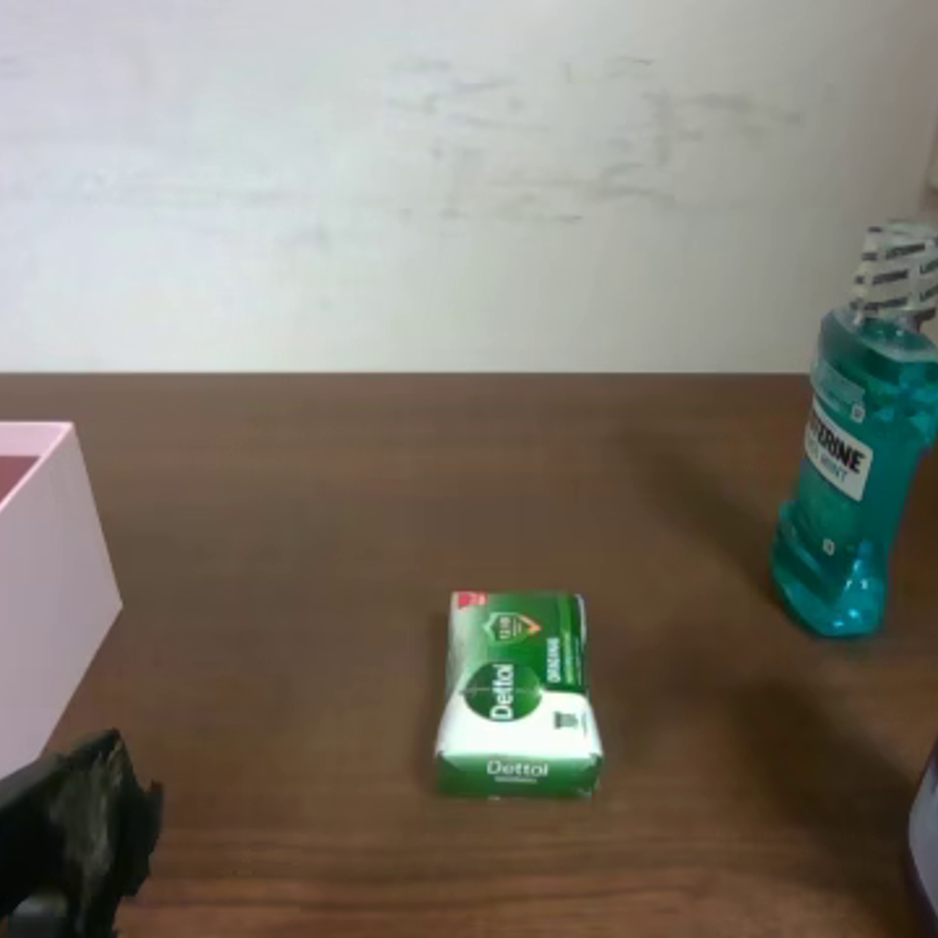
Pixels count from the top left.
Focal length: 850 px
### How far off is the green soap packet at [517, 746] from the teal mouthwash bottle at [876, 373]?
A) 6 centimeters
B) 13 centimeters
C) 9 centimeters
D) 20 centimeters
D

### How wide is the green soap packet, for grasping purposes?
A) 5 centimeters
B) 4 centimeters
A

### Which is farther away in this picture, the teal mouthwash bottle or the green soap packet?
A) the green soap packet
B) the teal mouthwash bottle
B

